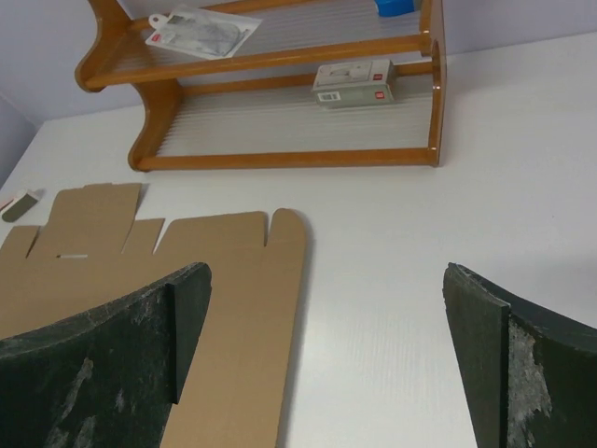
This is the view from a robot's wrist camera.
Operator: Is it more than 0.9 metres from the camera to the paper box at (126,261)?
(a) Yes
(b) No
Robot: (b)
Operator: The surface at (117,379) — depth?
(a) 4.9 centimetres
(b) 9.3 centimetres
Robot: (b)
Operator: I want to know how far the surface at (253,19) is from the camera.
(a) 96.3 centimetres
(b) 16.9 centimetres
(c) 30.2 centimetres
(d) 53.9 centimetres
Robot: (d)
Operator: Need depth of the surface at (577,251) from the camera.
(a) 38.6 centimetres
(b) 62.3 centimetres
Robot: (a)
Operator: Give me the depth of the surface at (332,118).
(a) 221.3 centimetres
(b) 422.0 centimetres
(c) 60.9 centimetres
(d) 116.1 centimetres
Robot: (c)
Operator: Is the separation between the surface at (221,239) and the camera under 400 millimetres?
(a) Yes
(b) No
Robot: (b)
